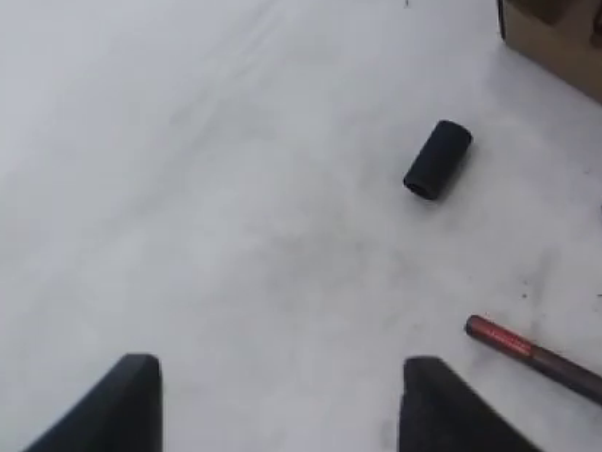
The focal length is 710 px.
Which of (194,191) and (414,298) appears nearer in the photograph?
(414,298)

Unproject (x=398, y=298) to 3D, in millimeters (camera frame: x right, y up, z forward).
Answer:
(43, -32, 317)

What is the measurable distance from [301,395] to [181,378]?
5.8 cm

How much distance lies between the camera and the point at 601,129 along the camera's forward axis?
1.048 feet

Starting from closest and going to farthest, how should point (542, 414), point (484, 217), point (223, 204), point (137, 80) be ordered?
point (542, 414) → point (484, 217) → point (223, 204) → point (137, 80)

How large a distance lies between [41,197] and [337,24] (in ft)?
0.62

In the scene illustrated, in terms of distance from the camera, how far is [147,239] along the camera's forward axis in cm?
36.4

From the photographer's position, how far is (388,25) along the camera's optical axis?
37.1cm

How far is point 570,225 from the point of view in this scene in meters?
0.31

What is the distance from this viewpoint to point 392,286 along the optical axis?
0.32 meters

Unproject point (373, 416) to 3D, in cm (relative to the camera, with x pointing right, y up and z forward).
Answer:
(3.1, -8.0, 30.3)

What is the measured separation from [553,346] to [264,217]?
0.468 ft

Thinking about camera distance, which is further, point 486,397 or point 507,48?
point 507,48

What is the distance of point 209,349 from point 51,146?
0.16m

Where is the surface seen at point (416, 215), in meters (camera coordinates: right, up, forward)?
(0.053, 0.005, 0.329)

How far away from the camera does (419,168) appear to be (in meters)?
0.32

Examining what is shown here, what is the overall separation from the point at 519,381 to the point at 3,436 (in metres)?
0.24

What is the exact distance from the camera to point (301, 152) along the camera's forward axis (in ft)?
1.17

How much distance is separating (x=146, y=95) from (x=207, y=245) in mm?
103

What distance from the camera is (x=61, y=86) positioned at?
0.42 m

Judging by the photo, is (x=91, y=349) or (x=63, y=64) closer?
(x=91, y=349)

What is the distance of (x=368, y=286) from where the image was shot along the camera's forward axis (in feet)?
1.06

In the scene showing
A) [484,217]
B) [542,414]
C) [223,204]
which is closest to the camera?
[542,414]
